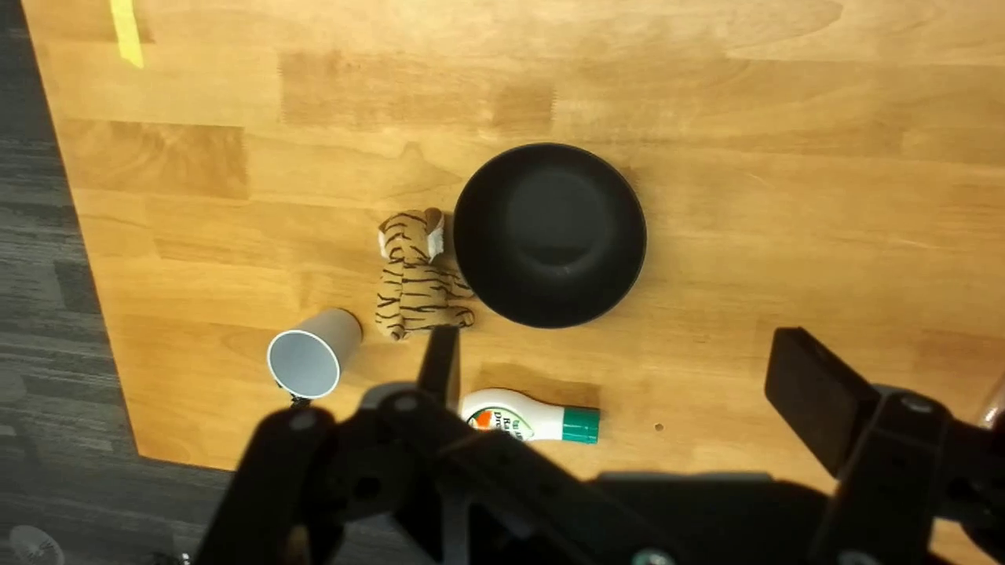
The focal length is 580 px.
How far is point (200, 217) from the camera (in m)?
0.643
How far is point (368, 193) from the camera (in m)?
0.595
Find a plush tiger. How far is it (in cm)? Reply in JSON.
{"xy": [420, 285], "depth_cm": 54.0}
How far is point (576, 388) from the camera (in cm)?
62.9
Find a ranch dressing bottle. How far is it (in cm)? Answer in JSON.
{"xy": [497, 409], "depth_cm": 61.7}
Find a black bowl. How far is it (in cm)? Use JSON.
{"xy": [550, 222], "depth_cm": 56.4}
